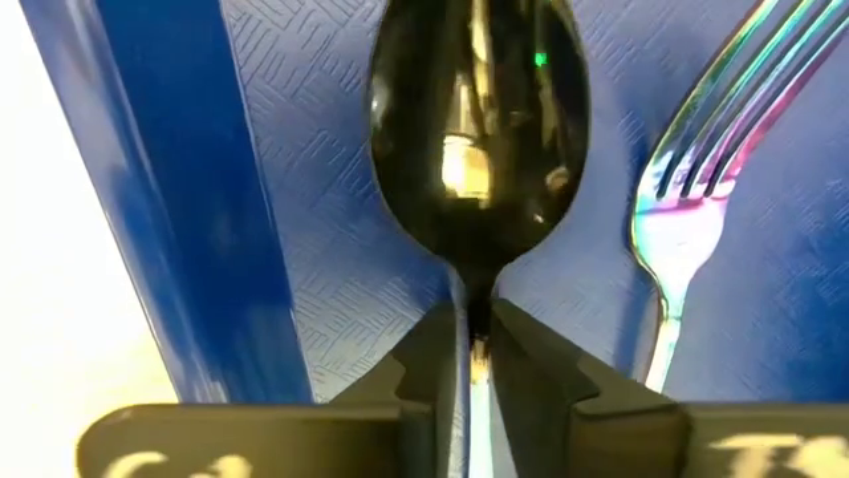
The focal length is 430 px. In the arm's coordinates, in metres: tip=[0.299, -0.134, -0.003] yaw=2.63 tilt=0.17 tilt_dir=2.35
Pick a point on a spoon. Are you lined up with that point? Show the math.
Spoon: pixel (479, 126)
Where the gripper would land: (468, 318)
Gap right in the image ≈ -0.001 m
Gap up in the image ≈ 0.048 m
Image right, in the arm's axes = (cos(yaw), sin(yaw)) = (cos(2.63), sin(2.63)) = (-0.872, 0.490)
Image up, in the arm's axes = (-sin(yaw), cos(yaw)) = (-0.490, -0.872)
Move = gap right * image right + gap up * image up = -0.001 * (-0.872, 0.490) + 0.048 * (-0.490, -0.872) = (-0.023, -0.042) m
Goal = tip + move = (0.299, -0.134) + (-0.023, -0.042) = (0.276, -0.176) m
Length of the move = sqrt((-0.023)^2 + (-0.042)^2) = 0.048 m
Lined up (within 0.02 m)? 0.048 >= 0.02, so no
